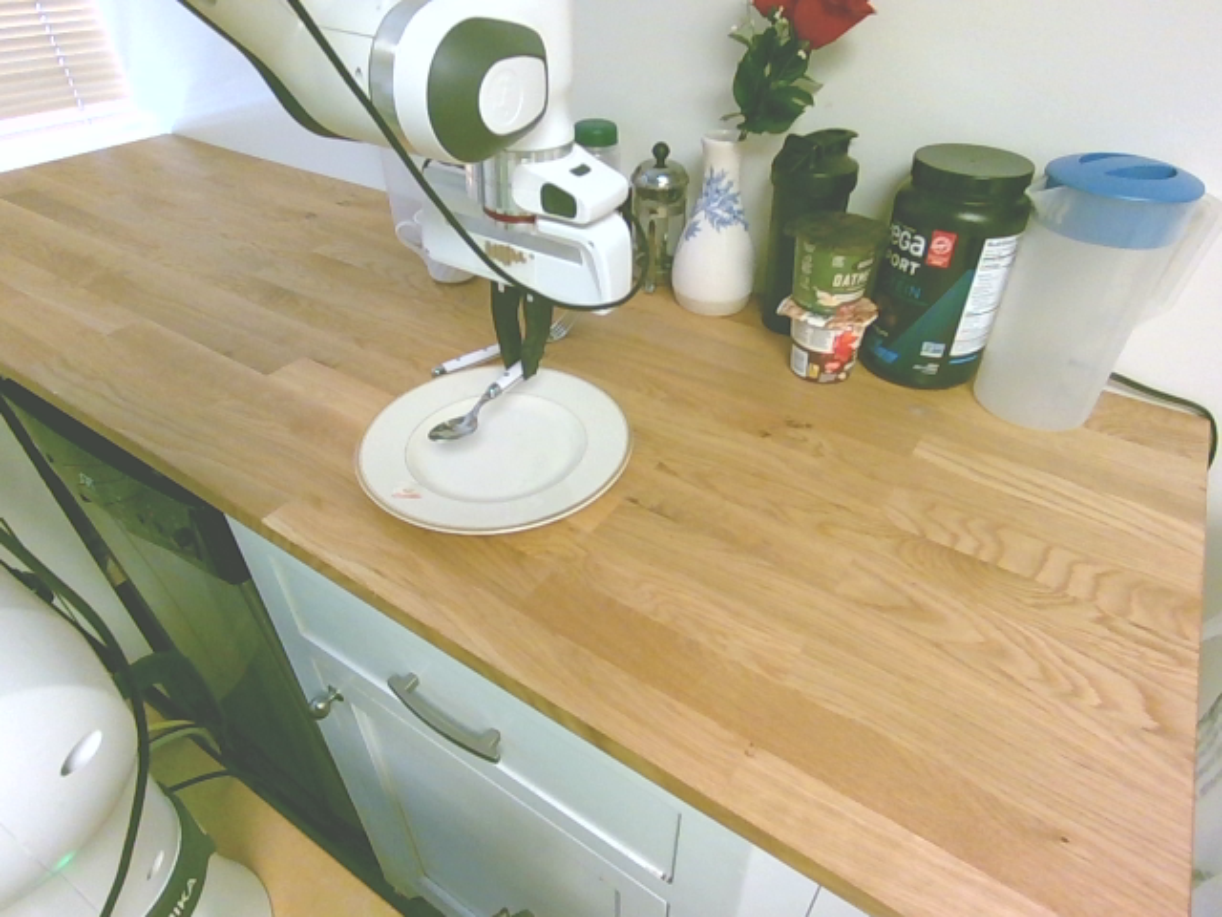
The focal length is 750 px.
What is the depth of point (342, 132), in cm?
51.3
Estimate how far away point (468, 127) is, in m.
0.462
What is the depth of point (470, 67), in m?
0.443
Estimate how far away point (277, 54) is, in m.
0.469
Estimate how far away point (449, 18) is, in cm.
44.0
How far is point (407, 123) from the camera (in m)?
0.466
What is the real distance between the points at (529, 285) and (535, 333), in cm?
5.0
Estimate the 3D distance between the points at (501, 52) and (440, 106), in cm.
5.0
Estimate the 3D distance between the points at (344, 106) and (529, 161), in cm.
13.4
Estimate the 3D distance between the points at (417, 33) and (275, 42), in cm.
9.6
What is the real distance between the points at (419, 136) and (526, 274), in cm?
17.4
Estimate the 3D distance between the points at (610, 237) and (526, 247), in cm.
7.9
